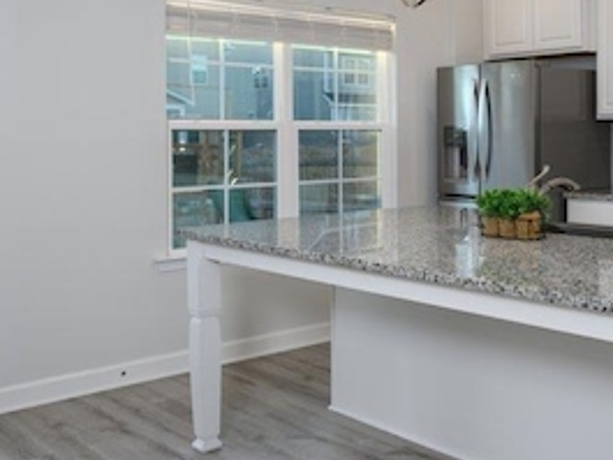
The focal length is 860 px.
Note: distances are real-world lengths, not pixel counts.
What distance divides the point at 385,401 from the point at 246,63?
218cm

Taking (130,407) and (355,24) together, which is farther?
(355,24)

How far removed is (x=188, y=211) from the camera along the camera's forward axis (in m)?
4.69

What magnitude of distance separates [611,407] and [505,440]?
514mm

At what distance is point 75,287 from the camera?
14.0 feet

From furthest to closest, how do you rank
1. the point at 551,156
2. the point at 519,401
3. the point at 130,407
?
the point at 551,156 → the point at 130,407 → the point at 519,401

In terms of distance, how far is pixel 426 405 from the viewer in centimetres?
329

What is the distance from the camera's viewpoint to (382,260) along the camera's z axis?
8.03ft

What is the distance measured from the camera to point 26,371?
414 centimetres

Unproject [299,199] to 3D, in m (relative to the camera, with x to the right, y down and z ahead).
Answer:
(-0.03, -0.18, 5.06)

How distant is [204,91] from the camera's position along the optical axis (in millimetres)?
4691

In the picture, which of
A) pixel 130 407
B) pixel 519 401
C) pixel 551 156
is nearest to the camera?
pixel 519 401

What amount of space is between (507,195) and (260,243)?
2.80 feet

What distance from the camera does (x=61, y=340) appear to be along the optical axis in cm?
423

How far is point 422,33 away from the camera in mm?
5368

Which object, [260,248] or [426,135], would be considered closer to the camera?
[260,248]

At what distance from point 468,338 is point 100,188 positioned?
2076 millimetres

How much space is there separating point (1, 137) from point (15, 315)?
2.60 feet

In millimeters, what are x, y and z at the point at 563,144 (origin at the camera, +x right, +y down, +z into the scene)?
(1519, -506, 4901)

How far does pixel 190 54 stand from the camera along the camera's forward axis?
4.62 meters

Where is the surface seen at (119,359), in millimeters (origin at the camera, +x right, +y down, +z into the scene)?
(-886, 622, 4408)

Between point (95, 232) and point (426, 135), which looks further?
point (426, 135)

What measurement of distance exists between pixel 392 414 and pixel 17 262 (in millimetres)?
1827
